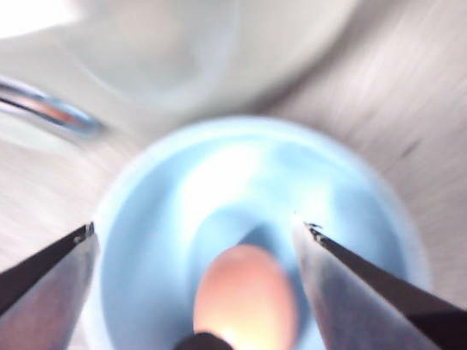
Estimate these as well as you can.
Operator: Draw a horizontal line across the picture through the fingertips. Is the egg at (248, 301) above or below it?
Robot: below
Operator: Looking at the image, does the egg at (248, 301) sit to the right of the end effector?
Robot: yes
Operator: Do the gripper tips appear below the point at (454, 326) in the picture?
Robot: no
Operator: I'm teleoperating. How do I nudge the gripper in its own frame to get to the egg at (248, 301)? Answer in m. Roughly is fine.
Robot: 0.02 right / 0.04 down / 0.01 forward
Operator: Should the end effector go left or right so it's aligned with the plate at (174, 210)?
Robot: left
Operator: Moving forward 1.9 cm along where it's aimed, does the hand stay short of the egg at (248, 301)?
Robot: no
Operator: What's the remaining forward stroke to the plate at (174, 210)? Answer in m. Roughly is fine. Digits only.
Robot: 0.04
